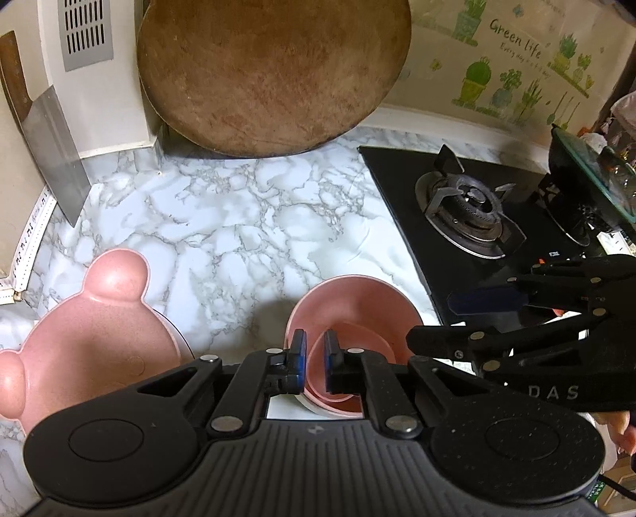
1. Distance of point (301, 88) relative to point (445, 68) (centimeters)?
36.6 centimeters
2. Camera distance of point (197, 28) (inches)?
9.8 inches
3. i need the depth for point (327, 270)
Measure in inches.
14.2 inches
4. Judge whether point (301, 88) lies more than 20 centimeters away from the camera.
Yes
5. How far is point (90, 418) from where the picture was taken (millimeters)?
49 millimeters
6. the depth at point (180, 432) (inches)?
2.1 inches
